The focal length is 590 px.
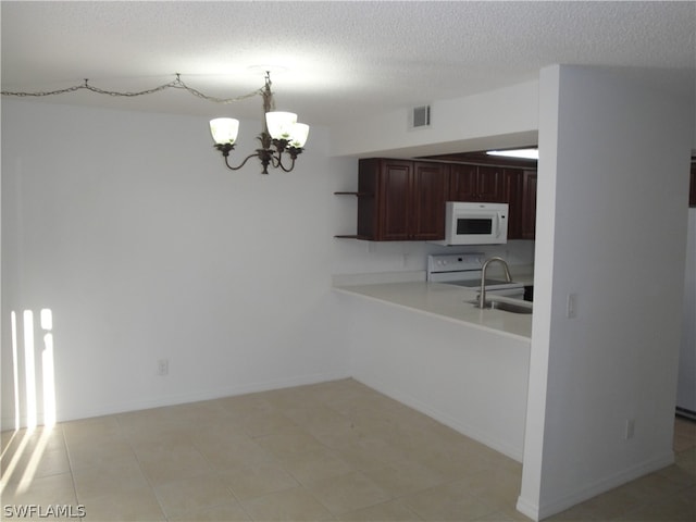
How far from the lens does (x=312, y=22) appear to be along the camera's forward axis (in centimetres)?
217

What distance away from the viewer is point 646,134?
327 cm

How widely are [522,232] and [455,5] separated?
415 cm

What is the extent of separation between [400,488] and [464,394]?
3.63 ft

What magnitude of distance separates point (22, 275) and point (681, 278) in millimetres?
4280

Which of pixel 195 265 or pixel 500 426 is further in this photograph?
pixel 195 265

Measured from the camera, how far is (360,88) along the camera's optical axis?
133 inches

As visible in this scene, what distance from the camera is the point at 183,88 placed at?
3420 mm

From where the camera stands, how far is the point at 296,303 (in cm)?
509

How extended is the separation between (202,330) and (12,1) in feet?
10.1

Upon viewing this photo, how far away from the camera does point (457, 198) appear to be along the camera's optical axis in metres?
5.31

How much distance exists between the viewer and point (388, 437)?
13.3 ft

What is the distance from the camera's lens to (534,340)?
3035 millimetres

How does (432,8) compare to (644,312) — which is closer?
(432,8)

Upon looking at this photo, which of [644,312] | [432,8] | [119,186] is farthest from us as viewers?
[119,186]

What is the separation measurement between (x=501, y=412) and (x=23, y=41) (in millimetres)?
3402

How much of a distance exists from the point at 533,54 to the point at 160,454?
3.13 metres

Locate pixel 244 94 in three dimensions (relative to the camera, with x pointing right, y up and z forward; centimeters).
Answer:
(-63, 101, 353)

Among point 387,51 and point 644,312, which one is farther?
point 644,312

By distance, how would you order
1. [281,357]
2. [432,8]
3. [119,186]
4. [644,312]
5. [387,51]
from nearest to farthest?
[432,8]
[387,51]
[644,312]
[119,186]
[281,357]

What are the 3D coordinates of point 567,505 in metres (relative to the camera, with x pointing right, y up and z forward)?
(1.17, -1.30, 3.13)

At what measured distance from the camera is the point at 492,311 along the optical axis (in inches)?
160

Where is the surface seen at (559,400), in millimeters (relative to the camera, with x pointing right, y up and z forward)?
(1096, -724, 3037)
